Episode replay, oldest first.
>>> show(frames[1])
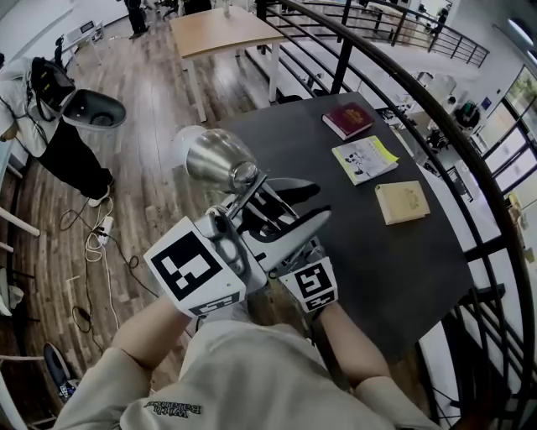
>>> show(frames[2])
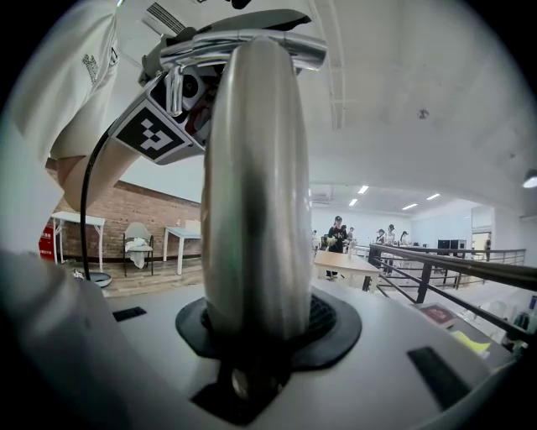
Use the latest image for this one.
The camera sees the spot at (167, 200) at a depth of 7.7 feet.
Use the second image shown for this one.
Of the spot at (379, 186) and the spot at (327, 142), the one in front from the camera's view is the spot at (379, 186).
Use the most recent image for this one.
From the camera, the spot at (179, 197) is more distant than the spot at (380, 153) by 1.8 feet.
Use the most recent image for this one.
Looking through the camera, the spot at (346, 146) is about 7.6 feet away.
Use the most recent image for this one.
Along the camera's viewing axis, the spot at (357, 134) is 7.2 feet out.
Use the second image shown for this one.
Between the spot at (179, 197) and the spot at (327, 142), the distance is 11.8 feet.
